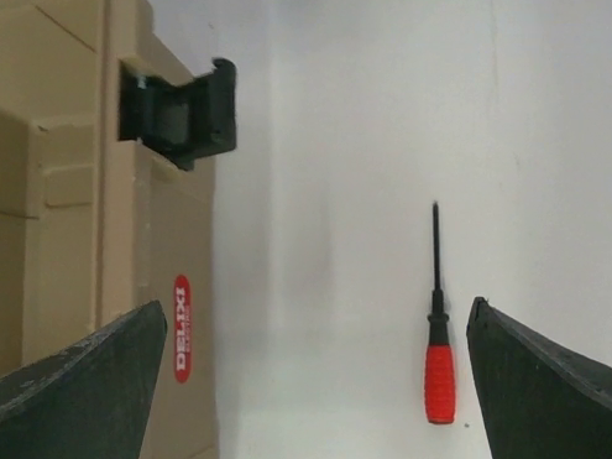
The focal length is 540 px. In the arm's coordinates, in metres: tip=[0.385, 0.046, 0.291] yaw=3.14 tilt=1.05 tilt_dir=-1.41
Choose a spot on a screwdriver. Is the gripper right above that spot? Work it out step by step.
Screwdriver: pixel (438, 350)
Spot straight below the gripper: (410, 317)
Offset right in the picture ~ 0.021 m
Offset up in the picture ~ -0.024 m
Picture right, in the arm's axes = (cos(yaw), sin(yaw)) = (cos(3.14), sin(3.14)) = (-1.000, 0.002)
Picture up, in the arm's axes = (-sin(yaw), cos(yaw)) = (-0.002, -1.000)
Move = offset right * picture right + offset up * picture up = 0.021 * (-1.000, 0.002) + (-0.024) * (-0.002, -1.000) = (-0.021, 0.024) m
New position = tip + move = (0.385, 0.046) + (-0.021, 0.024) = (0.364, 0.070) m
Distance to move = sqrt((-0.021)**2 + 0.024**2) = 0.032 m
Lined up (within 0.02 m)? 0.032 >= 0.02, so no
